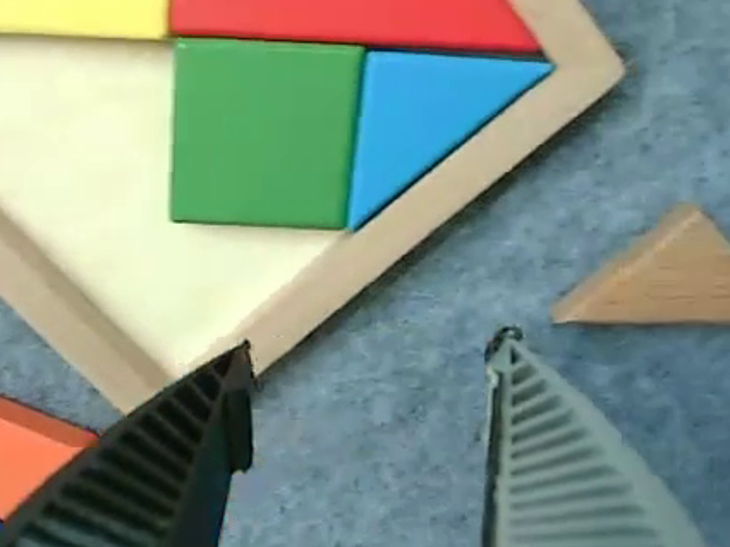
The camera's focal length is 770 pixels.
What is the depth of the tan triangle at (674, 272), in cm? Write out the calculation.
Real size ≈ 2.3 cm
Edges: (674, 321), (675, 206)
Size in pixels = √((675 − 674)² + (321 − 206)²) = 115 px
Distance from the camera = focal length × real size ÷ size in pixels = 770 × 2.3 ÷ 115 = 15.4 cm
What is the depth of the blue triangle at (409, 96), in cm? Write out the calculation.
Real size ≈ 2.4 cm
Edges: (373, 52), (452, 149)
Size in pixels = √((452 − 373)² + (149 − 52)²) = 125 px
Distance from the camera = focal length × real size ÷ size in pixels = 770 × 2.4 ÷ 125 = 14.8 cm
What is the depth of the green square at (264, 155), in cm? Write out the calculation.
Real size ≈ 3.5 cm
Edges: (261, 223), (270, 41)
Size in pixels = √((270 − 261)² + (223 − 41)²) = 182 px
Distance from the camera = focal length × real size ÷ size in pixels = 770 × 3.5 ÷ 182 = 14.8 cm
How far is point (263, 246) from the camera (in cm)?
16.1
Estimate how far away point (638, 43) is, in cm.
14.9
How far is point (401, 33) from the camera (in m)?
0.14
